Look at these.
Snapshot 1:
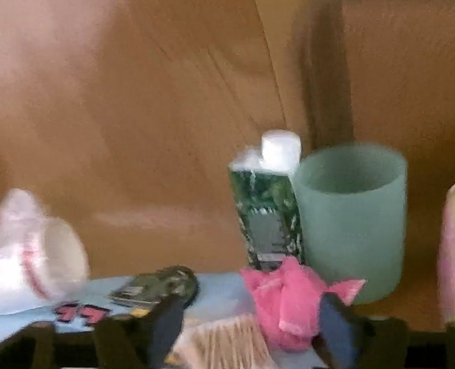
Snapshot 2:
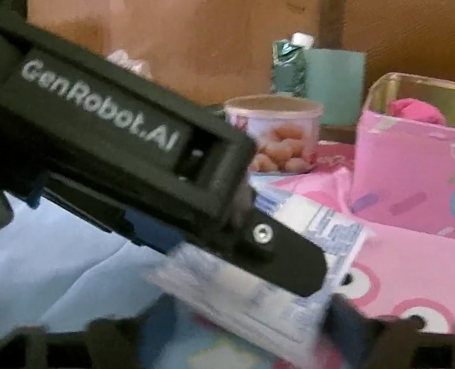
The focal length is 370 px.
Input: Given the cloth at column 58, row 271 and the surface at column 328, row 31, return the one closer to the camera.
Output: The cloth at column 58, row 271 is the nearer one.
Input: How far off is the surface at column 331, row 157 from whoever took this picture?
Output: Looks like 335 mm.
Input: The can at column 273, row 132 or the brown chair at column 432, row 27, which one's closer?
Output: The can is nearer the lens.
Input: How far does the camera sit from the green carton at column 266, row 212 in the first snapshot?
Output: It's 262 mm away.
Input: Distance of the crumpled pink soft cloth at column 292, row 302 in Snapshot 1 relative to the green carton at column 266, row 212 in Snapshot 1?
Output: They're about 70 mm apart.
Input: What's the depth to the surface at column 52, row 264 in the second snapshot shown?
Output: 188 mm from the camera.
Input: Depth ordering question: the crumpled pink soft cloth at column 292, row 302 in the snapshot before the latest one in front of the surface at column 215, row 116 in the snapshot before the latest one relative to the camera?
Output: Yes
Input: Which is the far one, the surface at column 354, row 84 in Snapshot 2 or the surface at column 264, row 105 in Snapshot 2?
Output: The surface at column 354, row 84 in Snapshot 2 is deeper.
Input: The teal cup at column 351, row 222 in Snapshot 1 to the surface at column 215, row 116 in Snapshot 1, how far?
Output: About 146 mm apart.
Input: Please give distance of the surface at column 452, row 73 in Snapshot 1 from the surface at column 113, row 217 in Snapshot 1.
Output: Around 351 mm.
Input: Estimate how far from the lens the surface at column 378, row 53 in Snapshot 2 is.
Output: Its depth is about 461 mm.
